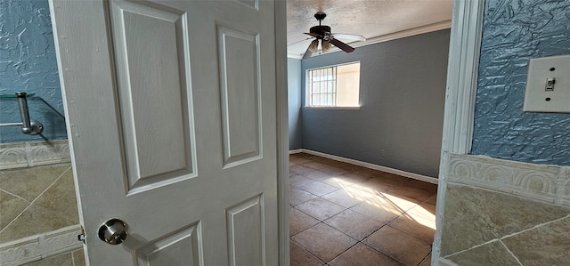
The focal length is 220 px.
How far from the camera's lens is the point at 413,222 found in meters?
2.36

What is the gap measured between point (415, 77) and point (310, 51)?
1.74m

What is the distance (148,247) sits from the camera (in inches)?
28.0

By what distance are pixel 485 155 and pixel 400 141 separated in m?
3.51

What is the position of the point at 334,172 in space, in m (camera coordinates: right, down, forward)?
(0.92, 0.73, 4.09)

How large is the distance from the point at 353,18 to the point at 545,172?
292 cm

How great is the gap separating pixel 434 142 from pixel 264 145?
3.39m

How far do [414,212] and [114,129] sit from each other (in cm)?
297

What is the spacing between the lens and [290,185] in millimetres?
3479

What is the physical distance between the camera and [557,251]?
1.72 ft

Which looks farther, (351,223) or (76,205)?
(351,223)

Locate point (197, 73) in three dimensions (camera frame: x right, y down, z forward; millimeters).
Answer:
(-305, -208, 765)

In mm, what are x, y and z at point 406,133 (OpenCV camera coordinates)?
(2055, 0, 3715)

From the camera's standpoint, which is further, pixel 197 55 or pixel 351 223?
pixel 351 223

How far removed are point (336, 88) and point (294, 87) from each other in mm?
1022

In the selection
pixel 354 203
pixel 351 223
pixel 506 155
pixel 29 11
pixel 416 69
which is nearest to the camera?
pixel 506 155

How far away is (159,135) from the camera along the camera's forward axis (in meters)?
0.70

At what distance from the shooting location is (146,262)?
2.33 ft

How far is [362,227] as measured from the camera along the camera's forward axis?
2.29 m

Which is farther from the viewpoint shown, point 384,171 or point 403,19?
point 384,171

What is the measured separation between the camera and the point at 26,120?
0.72 m

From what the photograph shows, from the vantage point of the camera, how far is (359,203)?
2822 mm

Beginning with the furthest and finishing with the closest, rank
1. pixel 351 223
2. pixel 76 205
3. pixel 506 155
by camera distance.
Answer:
1. pixel 351 223
2. pixel 76 205
3. pixel 506 155
